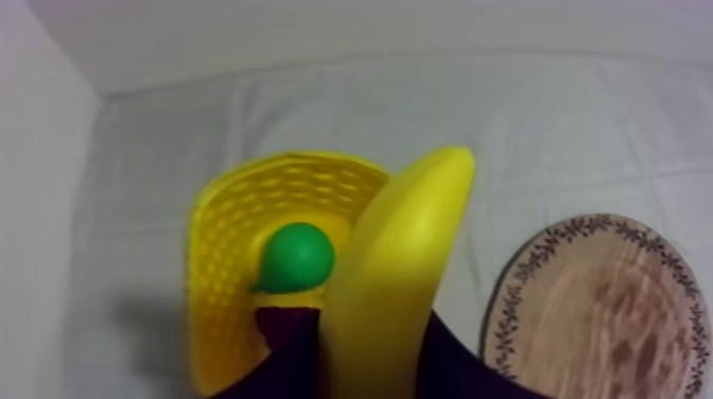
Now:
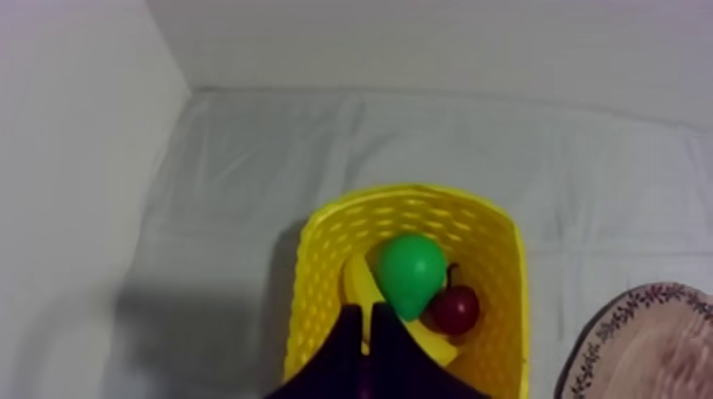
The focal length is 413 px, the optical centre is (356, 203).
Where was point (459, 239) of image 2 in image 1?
[351, 200]
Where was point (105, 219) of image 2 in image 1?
[35, 235]
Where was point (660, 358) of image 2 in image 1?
[594, 292]
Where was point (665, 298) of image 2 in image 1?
[590, 231]
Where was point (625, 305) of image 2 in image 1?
[543, 242]
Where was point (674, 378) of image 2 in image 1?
[613, 311]
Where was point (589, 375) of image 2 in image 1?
[513, 318]
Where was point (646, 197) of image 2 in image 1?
[559, 130]
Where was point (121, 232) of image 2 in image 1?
[53, 245]
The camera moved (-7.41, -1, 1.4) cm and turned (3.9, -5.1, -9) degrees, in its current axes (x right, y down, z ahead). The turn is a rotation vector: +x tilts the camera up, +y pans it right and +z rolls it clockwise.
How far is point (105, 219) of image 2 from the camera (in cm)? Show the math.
Same point in image 1: (35, 235)
Lens distortion: too large to triangulate
Depth by eye ≈ 40.7 cm
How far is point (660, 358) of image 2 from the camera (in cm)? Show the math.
Same point in image 1: (594, 292)
Lens distortion: too large to triangulate
Depth by eye ≈ 36.1 cm
